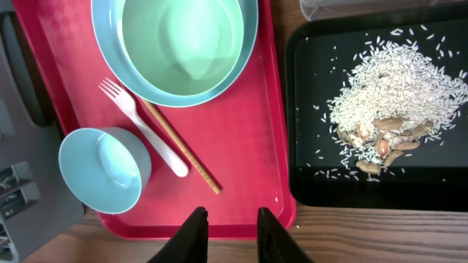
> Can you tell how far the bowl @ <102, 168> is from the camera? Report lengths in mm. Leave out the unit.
349
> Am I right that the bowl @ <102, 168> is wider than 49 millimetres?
yes
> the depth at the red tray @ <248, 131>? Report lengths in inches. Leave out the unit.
11.3
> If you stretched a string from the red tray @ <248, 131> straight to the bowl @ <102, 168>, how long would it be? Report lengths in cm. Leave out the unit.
22.7
